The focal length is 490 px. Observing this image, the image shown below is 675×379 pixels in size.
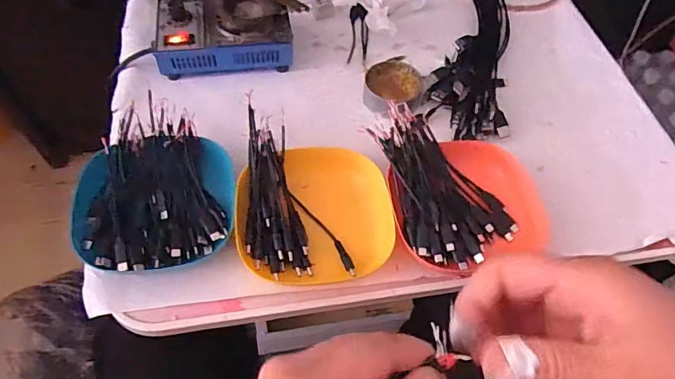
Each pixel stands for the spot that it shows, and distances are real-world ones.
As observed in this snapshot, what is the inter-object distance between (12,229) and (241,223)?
0.878 metres

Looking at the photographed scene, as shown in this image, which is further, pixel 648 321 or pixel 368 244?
pixel 368 244

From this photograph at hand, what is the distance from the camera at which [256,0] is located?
557 mm

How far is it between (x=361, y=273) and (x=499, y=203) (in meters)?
0.158

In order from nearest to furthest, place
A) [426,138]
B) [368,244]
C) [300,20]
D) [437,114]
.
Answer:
1. [368,244]
2. [426,138]
3. [437,114]
4. [300,20]

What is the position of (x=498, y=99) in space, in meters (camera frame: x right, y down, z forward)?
(0.186, -0.104, 0.568)

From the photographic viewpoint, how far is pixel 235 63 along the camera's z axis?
0.553 meters

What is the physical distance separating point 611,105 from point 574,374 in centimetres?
45.6

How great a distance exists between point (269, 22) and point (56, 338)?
1.851ft

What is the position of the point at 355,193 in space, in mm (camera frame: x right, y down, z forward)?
(17, 3, 454)

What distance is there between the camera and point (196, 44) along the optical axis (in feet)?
1.761

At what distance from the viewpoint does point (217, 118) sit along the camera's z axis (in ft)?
1.618

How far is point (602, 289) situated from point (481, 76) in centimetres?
39.1

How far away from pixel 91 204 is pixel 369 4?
40.6 cm

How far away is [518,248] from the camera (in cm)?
45.6

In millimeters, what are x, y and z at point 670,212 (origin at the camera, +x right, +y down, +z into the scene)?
(332, 23, 490)

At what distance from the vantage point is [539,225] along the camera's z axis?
460mm

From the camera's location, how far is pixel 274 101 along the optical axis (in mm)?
542

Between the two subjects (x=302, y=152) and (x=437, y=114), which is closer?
(x=302, y=152)

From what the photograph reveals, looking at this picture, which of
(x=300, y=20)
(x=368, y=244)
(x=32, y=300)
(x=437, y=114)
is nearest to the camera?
(x=368, y=244)

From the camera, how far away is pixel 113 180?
1.460ft

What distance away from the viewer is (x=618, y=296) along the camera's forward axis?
21.3cm

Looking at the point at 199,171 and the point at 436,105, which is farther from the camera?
the point at 436,105
